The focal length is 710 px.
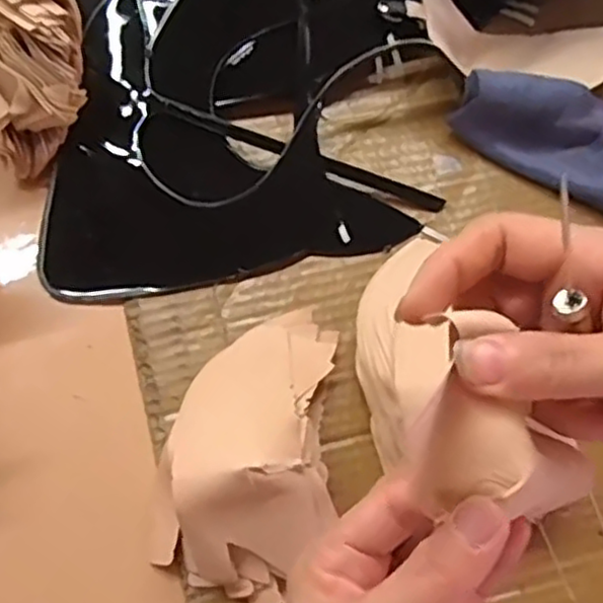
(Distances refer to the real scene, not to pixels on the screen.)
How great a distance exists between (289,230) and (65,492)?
283mm

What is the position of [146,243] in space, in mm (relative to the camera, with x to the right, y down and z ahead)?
(-131, -48, 593)

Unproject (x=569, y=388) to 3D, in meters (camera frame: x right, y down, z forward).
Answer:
(0.081, 0.027, 0.224)

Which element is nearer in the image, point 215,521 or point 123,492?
point 215,521

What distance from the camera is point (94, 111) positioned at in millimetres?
536

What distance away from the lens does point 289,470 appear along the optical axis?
0.361 metres

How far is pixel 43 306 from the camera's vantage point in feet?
1.427

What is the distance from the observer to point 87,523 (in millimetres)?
395

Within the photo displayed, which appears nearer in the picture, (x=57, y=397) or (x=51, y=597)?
(x=51, y=597)

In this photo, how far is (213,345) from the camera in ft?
1.435

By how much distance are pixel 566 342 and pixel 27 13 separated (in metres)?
0.350

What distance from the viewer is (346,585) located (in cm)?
24.5

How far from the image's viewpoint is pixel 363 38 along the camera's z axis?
0.480 m

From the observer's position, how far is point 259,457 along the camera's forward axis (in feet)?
1.187

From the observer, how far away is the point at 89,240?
1.902 ft

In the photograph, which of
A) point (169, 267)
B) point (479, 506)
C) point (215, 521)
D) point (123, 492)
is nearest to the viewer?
point (479, 506)

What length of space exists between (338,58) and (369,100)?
0.037m

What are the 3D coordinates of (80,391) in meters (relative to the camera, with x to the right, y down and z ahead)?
(-0.135, 0.055, 0.425)

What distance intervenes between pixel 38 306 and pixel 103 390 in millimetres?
68

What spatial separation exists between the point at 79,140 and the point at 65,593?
32.9cm

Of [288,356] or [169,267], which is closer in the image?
[288,356]

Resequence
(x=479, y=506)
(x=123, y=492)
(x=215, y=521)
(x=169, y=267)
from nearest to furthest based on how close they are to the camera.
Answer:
(x=479, y=506) → (x=215, y=521) → (x=123, y=492) → (x=169, y=267)

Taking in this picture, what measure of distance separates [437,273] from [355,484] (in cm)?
21.0
